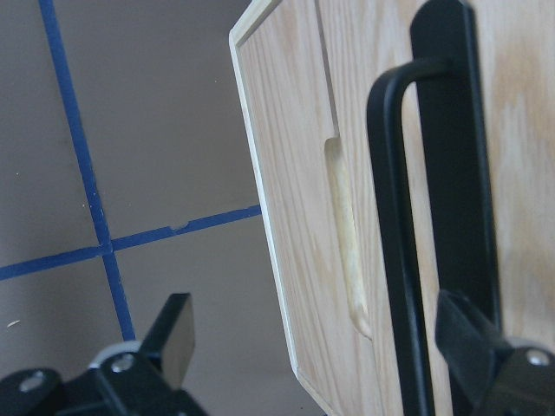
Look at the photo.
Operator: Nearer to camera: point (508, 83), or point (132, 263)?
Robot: point (508, 83)
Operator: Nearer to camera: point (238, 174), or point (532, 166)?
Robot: point (532, 166)
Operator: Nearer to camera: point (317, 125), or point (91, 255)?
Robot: point (317, 125)
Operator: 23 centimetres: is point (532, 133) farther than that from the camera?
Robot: no
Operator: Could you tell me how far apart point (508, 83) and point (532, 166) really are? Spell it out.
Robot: three centimetres
